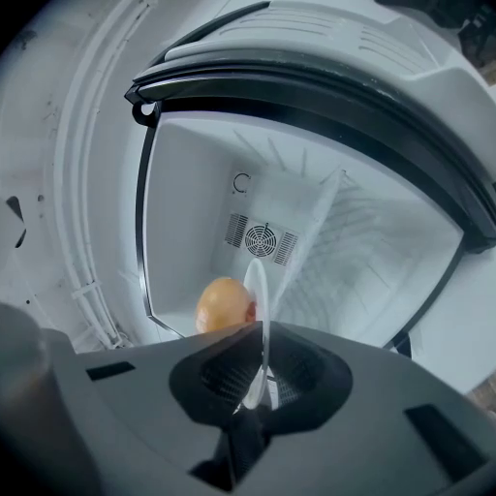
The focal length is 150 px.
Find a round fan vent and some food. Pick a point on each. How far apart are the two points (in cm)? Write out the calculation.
Round fan vent: at (261, 240), depth ≈ 36.8 cm
Food: at (226, 303), depth ≈ 13.9 cm
Gap across the image ≈ 8.0 cm
Depth gap = 36.8 − 13.9 = 22.9 cm
Total distance = √(gap across the image² + depth gap²) = √(8.0² + 22.9²) = 24.3 cm
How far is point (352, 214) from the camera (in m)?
0.304
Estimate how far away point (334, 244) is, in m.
0.334
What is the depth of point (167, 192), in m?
0.193
